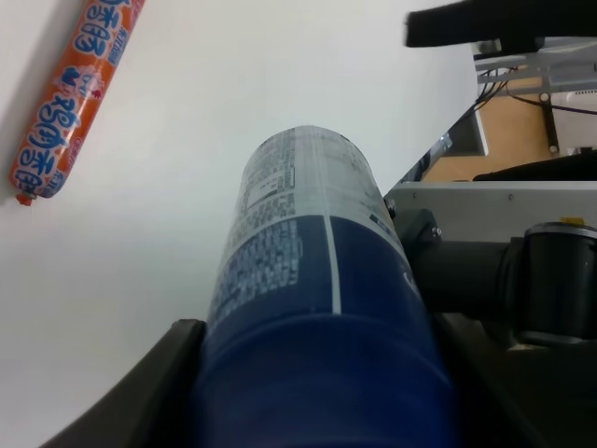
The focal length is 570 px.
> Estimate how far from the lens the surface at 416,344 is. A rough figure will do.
9 cm
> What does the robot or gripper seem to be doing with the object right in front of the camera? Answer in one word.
Grasping
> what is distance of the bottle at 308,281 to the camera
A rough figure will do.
9 cm
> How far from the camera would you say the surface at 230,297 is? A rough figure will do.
10 cm
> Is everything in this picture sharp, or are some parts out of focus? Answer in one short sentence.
Some parts are out of focus, especially the dark shapes closest to the camera.
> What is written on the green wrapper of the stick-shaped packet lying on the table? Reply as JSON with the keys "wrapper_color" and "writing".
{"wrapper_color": "orange-red, not green", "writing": "Chinese characters in blue with pale outlines"}
